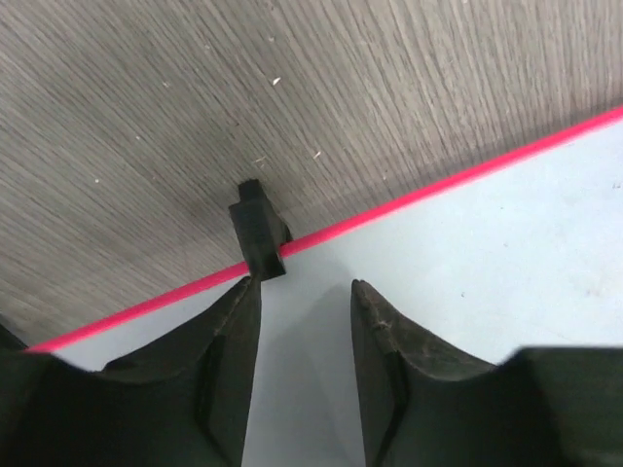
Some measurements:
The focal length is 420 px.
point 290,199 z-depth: 18.2 centimetres
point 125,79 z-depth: 13.6 centimetres
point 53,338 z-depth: 21.9 centimetres
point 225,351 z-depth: 8.7 centimetres
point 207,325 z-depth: 9.7 centimetres
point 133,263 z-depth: 19.2 centimetres
